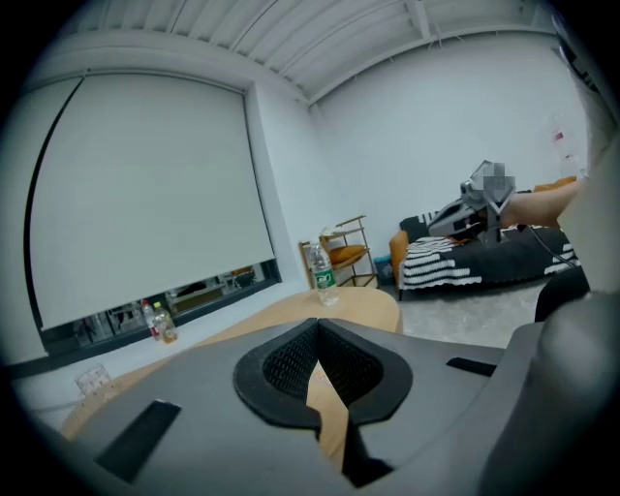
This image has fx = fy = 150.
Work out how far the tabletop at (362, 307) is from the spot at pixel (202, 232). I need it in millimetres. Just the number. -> 989
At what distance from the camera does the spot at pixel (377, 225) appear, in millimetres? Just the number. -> 1642
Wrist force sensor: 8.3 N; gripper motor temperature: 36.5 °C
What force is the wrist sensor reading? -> 8.3 N.
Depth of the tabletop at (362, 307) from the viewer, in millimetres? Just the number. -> 399
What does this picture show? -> It shows a room seen past a gripper, with bottles, a wooden table, a large window blind, a sofa with a striped cover, and a person's arm with a device at the hand.
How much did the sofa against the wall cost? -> The photo can't show what the sofa cost.
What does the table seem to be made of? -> Light-coloured wood.
